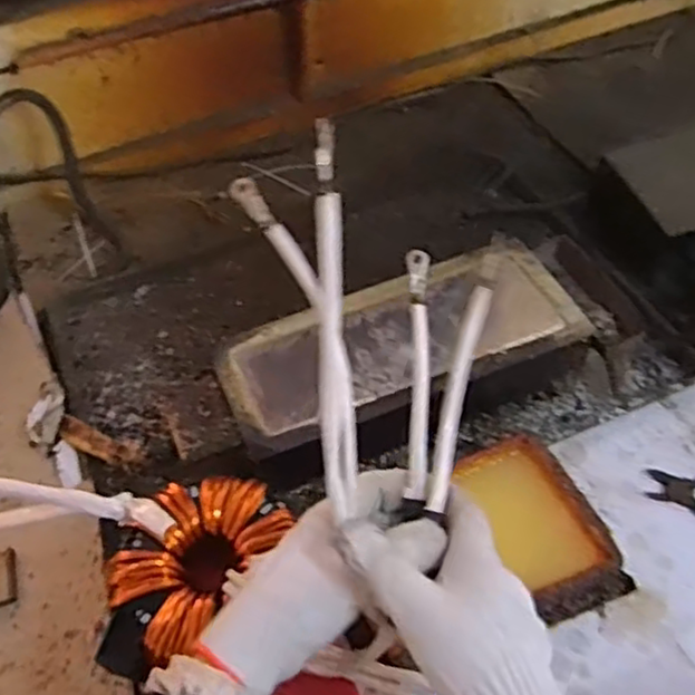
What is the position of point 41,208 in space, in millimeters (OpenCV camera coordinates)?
(-428, -195, 1033)

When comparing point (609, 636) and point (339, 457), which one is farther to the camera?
point (609, 636)

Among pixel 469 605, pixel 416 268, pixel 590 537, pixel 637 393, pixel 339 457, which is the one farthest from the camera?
pixel 637 393

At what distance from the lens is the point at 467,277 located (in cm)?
78.2

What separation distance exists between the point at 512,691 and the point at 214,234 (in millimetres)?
718

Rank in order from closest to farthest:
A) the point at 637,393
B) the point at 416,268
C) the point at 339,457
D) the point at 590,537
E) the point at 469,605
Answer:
1. the point at 469,605
2. the point at 339,457
3. the point at 416,268
4. the point at 590,537
5. the point at 637,393

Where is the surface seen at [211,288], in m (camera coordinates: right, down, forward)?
(-0.164, -0.071, 0.907)

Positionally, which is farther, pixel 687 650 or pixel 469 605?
pixel 687 650

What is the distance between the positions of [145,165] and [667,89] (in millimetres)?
762

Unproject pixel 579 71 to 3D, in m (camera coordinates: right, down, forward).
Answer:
(0.352, -0.422, 1.192)

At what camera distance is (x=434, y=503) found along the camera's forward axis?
1.469 feet

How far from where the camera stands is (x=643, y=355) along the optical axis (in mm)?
811

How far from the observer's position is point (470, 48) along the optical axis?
115.7cm

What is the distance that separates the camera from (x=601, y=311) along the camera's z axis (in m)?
0.77

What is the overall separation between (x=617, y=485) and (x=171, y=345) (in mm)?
482

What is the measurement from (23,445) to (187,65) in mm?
553

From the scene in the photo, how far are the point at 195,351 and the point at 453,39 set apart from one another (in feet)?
2.12

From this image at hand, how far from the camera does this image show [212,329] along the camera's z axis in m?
0.87

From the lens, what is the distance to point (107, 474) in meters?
0.74

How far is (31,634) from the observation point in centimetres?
68.0

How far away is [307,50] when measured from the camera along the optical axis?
1.05 metres

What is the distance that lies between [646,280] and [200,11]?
63.6 cm

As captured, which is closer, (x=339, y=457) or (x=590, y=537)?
(x=339, y=457)
